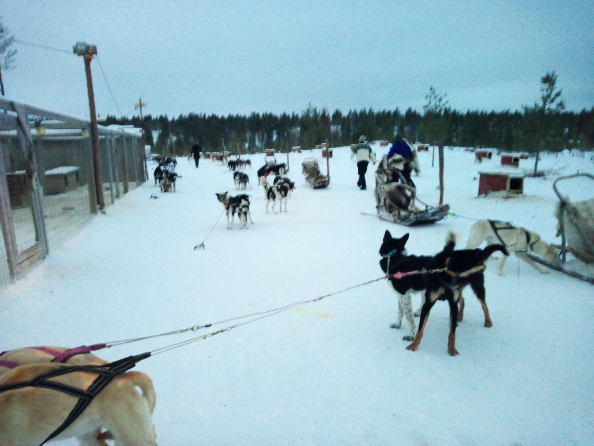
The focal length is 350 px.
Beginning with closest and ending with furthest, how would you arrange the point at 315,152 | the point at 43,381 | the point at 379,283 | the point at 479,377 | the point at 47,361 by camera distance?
the point at 43,381
the point at 47,361
the point at 479,377
the point at 379,283
the point at 315,152

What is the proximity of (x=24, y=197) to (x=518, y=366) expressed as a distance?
631 centimetres

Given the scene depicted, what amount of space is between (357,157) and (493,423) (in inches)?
495

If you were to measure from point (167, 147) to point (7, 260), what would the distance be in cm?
5608

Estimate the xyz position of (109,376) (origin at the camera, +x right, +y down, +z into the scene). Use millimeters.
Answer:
(-780, 638, 1463)

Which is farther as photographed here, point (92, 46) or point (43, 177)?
point (92, 46)

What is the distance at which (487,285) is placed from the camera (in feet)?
14.9

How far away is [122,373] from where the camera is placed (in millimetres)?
1521

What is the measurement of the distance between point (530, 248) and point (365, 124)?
170 ft

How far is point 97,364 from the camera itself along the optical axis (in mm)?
1713

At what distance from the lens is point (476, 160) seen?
22.4 metres

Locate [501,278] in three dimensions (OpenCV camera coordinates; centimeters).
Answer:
(280, 76, 481)

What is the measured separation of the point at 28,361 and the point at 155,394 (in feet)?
2.02

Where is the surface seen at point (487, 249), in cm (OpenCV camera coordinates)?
(167, 23, 308)

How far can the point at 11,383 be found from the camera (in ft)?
4.48

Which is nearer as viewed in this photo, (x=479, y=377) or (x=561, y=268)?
(x=479, y=377)

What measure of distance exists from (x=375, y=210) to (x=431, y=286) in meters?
7.39

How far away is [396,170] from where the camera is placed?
10172 mm

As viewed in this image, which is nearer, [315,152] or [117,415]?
[117,415]

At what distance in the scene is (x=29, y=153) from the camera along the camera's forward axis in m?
5.21

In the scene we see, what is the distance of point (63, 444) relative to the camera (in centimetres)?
214

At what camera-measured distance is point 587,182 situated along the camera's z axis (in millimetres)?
12891

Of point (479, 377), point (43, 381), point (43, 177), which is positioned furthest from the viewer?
point (43, 177)
